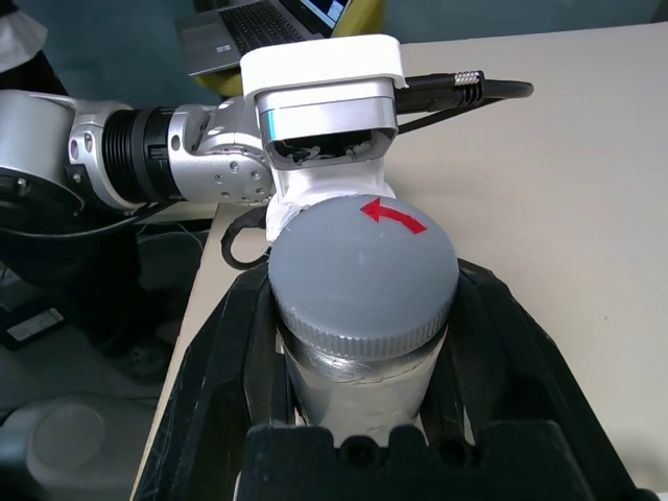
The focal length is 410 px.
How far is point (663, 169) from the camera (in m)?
0.381
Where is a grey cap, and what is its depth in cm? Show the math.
Location: (365, 270)
Endpoints: (269, 277), (457, 277)
Apparent span = 457 - 269 = 188 px
Real span ≈ 4.8 cm
Distance = focal length · real span / apparent span = 410 · 4.8 / 188 = 10.5 cm
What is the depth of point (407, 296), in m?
0.098
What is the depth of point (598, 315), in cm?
28.3
